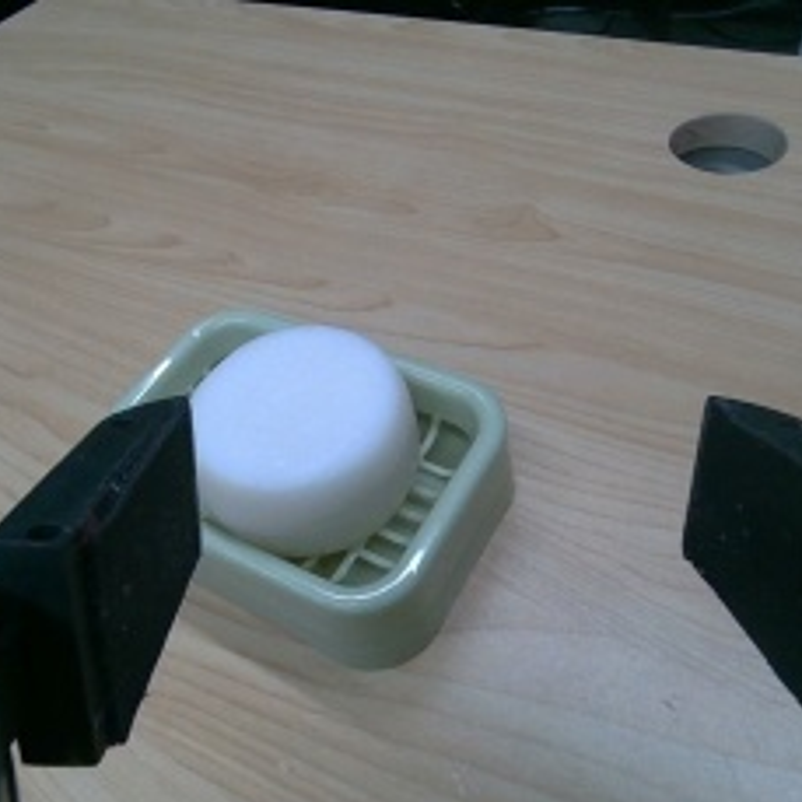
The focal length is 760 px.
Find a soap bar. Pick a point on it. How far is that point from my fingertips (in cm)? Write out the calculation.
Where the fingertips would meet: pixel (440, 478), depth: about 11.2 cm
Soap bar: pixel (306, 436), depth: about 20.3 cm
Forward = object depth - fingertip depth = 20.3 - 11.2 = 9.1 cm
Right of the fingertips: about -2.8 cm
Down from the fingertips: about -0.5 cm
Distance = sqrt(forward^2 + right^2 + down^2) = sqrt(9.1^2 + (-2.8)^2 + (-0.5)^2) = 9.5 cm
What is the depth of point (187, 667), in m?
0.22
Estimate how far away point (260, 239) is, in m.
0.35
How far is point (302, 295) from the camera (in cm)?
32.2
